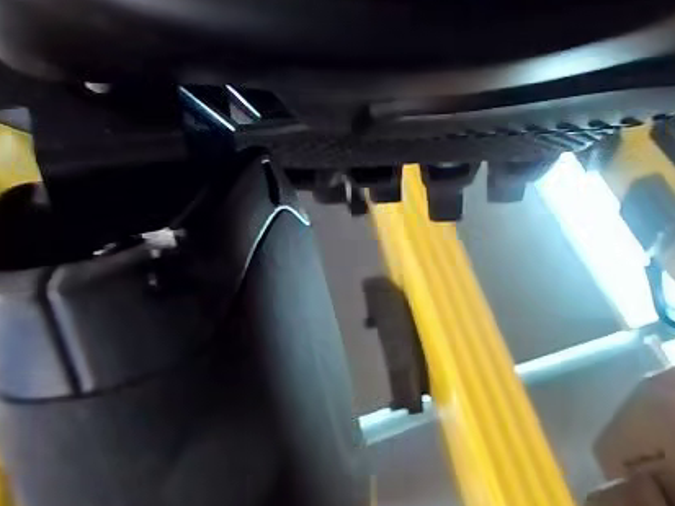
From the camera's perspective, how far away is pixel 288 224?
0.249 ft

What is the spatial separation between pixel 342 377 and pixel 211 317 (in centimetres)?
3.5

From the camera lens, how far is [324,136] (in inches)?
2.94

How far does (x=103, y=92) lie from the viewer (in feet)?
0.218

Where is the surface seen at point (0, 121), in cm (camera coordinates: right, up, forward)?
(-4.8, 1.9, 7.3)

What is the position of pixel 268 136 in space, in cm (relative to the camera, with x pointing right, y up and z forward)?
(-1.0, 1.8, 7.5)

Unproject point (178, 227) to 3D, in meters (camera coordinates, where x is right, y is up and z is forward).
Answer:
(-0.018, 0.003, 0.056)

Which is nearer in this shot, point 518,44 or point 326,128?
point 518,44

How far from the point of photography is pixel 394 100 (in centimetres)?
6.0

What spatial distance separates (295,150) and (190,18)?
0.100ft

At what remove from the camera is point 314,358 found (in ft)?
0.227

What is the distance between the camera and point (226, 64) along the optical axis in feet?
0.186

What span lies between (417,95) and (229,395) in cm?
4.1

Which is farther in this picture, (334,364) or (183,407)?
(334,364)

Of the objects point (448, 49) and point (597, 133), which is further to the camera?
point (597, 133)

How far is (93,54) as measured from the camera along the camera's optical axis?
59mm

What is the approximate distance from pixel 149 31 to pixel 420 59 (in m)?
0.029

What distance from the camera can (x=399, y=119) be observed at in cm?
6.6

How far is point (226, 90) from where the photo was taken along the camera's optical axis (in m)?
0.068

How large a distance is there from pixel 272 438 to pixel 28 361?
0.027 metres

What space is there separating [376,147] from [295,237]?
2.0 cm
